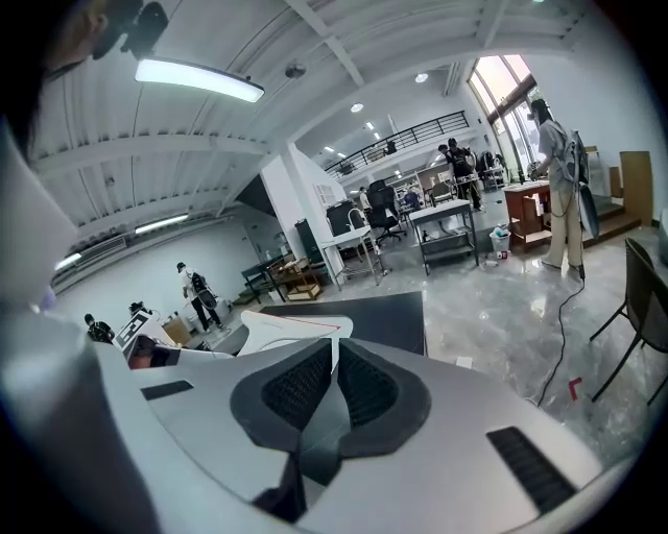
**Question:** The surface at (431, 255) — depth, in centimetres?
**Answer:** 193.1 cm

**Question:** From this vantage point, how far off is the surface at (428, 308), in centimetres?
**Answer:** 133.6 cm

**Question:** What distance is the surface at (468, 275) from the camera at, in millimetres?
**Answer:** 1454 mm

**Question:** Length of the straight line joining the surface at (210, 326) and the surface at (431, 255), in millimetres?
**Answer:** 4741 mm

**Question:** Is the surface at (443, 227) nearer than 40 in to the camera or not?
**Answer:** no

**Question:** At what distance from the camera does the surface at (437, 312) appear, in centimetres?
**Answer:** 123.1 cm

